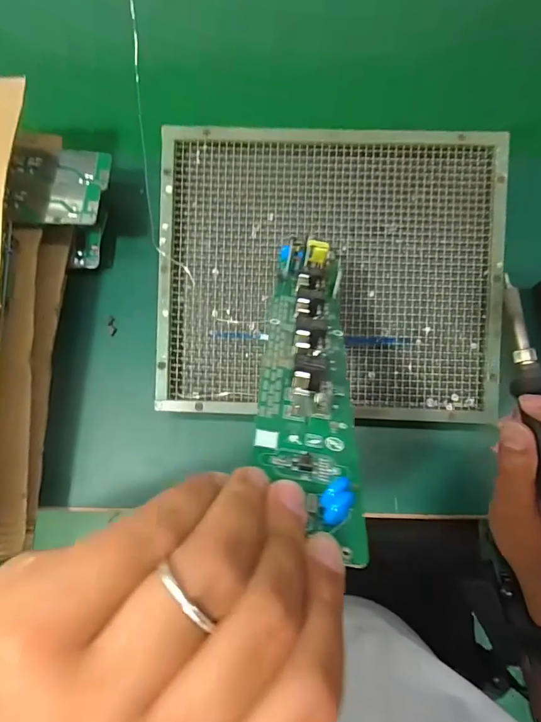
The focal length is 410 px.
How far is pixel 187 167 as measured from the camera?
1.215 feet

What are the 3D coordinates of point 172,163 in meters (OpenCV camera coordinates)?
(-0.088, -0.175, 0.367)

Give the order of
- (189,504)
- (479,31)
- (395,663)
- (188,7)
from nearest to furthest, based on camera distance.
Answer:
(189,504) → (395,663) → (479,31) → (188,7)

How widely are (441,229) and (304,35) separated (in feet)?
2.293

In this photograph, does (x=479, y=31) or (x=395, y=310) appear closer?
(x=395, y=310)

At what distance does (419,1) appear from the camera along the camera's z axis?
73.8 cm

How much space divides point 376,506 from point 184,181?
0.340 metres

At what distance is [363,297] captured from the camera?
0.369 meters

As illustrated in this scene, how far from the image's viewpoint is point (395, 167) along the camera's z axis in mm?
364

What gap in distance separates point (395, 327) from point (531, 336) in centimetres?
15.4

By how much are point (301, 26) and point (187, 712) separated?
1029 millimetres

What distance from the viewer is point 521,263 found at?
673mm

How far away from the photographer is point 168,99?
0.833 meters

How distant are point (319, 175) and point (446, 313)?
166 millimetres

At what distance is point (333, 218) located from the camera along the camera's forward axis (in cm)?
36.8

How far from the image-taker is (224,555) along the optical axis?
11.0cm

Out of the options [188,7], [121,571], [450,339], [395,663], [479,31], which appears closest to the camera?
[121,571]

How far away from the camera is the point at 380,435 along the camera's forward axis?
38.2 cm

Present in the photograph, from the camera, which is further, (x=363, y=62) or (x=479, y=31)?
(x=363, y=62)

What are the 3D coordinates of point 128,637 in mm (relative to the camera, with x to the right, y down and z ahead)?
(-35, 67, 101)

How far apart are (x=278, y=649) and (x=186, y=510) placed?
0.044m

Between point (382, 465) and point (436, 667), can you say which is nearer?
point (436, 667)

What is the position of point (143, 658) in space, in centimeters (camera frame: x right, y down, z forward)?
(-3.1, 7.1, 9.9)
